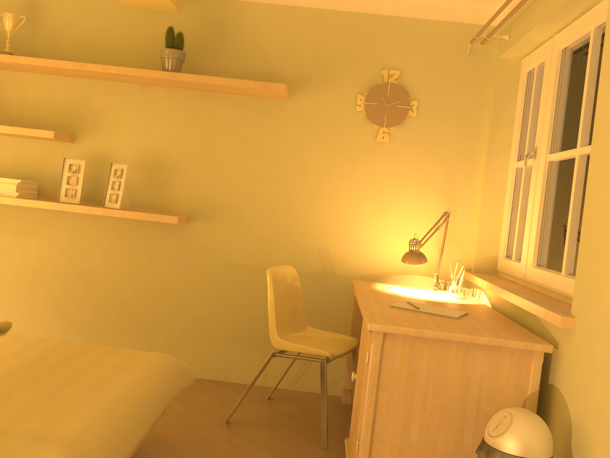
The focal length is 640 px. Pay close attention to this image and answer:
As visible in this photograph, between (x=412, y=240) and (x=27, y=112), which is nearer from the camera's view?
(x=412, y=240)

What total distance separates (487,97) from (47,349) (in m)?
2.75

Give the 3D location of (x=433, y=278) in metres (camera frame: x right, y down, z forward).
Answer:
(0.76, 0.30, 3.85)

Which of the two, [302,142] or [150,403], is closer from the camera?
[150,403]

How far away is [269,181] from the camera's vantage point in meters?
3.86

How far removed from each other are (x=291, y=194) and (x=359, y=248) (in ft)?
1.73

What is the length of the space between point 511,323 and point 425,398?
1.95 ft

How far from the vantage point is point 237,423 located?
10.6 ft

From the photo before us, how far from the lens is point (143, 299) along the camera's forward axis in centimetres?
391

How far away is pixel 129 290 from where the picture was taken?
12.8 feet

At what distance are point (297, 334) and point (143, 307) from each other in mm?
1046

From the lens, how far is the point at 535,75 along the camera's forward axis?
346 centimetres

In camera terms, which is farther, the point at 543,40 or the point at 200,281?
the point at 200,281

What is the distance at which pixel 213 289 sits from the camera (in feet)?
12.8

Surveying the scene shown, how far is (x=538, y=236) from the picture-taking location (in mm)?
3144

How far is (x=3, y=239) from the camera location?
12.9 ft

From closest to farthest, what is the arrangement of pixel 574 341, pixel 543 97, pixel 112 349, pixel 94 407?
pixel 94 407 → pixel 574 341 → pixel 112 349 → pixel 543 97

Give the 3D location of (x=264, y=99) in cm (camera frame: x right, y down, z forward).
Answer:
(-24, -78, 384)

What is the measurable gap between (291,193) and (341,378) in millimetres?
1155

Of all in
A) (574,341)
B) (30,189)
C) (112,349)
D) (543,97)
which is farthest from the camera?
(30,189)

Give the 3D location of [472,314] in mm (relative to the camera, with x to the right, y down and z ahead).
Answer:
(749, 382, 2902)

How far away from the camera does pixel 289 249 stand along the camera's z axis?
3.87 m

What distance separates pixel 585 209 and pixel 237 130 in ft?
7.11
